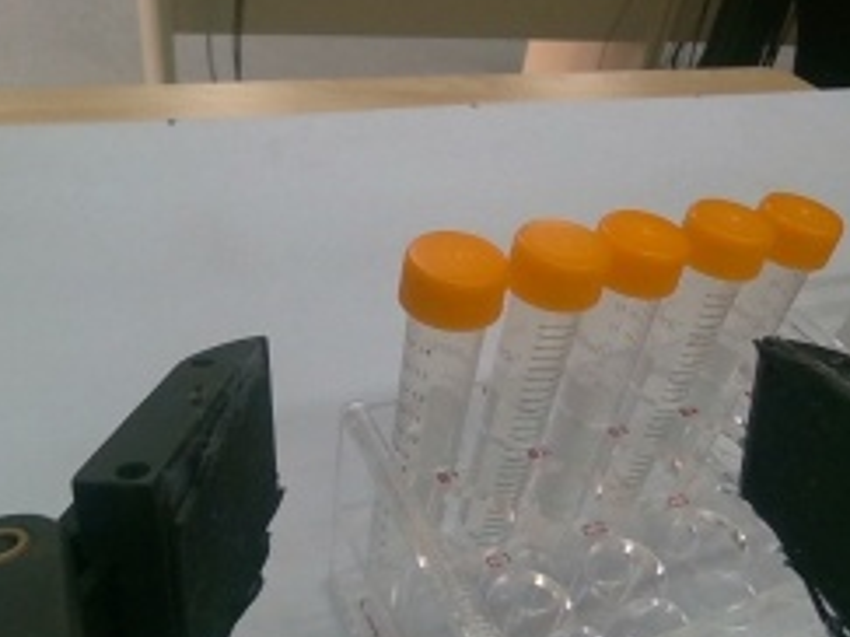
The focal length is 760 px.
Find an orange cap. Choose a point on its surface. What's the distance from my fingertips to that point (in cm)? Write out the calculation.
Where the fingertips would meet: pixel (502, 421), depth ≈ 11.2 cm
Orange cap: pixel (452, 288), depth ≈ 14.2 cm
Forward = object depth - fingertip depth = 14.2 - 11.2 = 3.0 cm
Right of the fingertips ≈ -0.6 cm
Down from the fingertips ≈ -2.3 cm
Distance = √(forward² + right² + down²) = √(3.0² + (-0.6)² + (-2.3)²) = 3.8 cm
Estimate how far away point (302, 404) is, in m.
0.280
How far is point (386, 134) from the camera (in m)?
0.464
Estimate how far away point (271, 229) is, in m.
0.365
